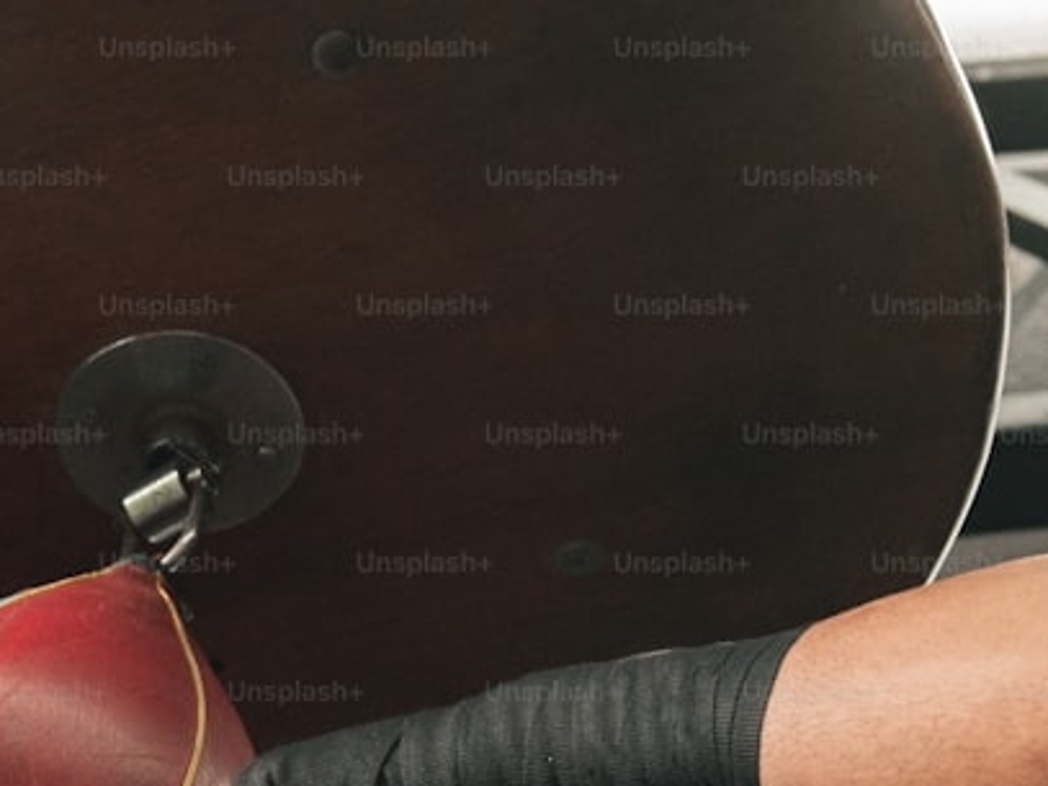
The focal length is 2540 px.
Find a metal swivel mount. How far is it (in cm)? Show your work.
Position in the image: (178, 436)
Edge pixels: (60, 426), (299, 447)
Size in pixels = sqrt((299 - 60)**2 + (447 - 426)**2) = 240 px
Real size ~ 9.7 cm
Distance = focal length * real size / size in pixels = 2540 * 9.7 / 240 = 102.7 cm
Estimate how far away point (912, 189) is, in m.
0.94
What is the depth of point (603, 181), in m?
0.95
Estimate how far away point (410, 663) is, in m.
1.14
